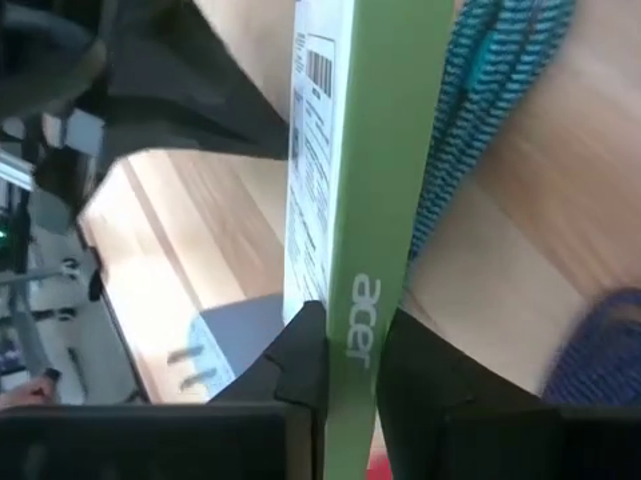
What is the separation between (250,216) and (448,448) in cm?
17.8

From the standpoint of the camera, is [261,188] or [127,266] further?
[127,266]

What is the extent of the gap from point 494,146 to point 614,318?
5.7cm

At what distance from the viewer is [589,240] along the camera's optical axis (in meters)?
0.12

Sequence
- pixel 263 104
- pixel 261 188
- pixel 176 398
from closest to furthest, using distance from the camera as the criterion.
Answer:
pixel 263 104, pixel 261 188, pixel 176 398

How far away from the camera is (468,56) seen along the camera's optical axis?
12.2 cm

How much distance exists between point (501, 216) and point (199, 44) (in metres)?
0.13

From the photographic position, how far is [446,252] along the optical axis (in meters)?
0.15

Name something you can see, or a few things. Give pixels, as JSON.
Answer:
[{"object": "teal braided cord", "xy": [481, 92]}]

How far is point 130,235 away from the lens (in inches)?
13.54

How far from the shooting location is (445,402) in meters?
0.06

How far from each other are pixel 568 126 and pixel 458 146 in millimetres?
28

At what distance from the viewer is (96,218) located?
0.40m

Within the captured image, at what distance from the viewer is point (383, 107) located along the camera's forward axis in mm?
65

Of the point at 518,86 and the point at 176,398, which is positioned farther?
the point at 176,398

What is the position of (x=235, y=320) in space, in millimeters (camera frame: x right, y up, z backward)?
(-38, -36, -193)

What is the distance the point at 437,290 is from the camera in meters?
0.15

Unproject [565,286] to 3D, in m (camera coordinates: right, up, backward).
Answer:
(0.068, -0.013, -0.122)
